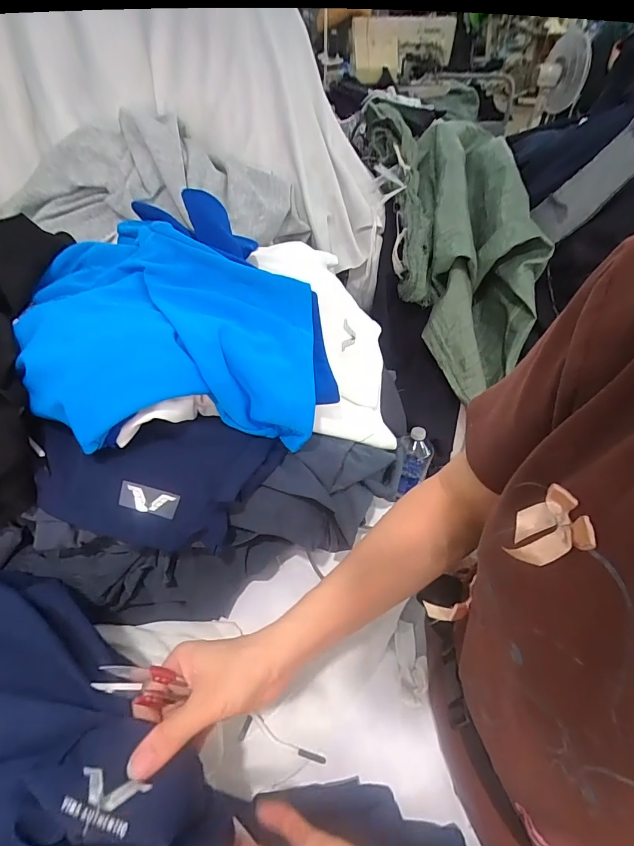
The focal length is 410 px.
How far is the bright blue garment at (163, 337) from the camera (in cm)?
47.2
